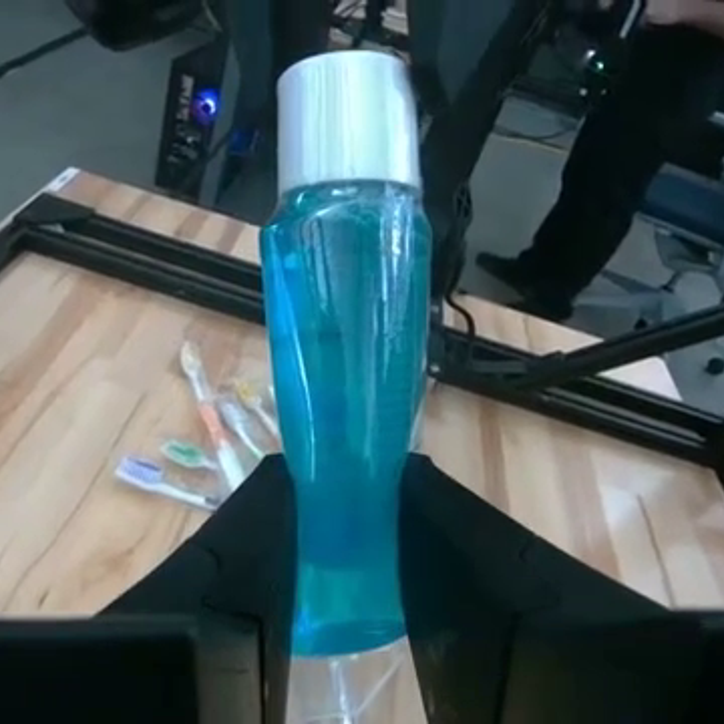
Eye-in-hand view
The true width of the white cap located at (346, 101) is 20 mm.
